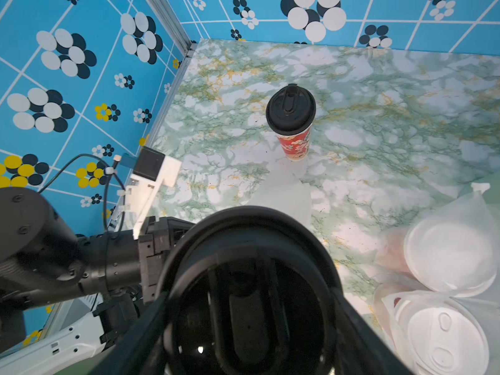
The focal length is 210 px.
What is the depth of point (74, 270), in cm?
19.9
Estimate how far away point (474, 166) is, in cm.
41.6
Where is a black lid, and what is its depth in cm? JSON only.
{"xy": [292, 104], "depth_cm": 36.3}
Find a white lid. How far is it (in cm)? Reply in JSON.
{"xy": [448, 252], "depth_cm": 24.4}
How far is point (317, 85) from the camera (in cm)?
55.9
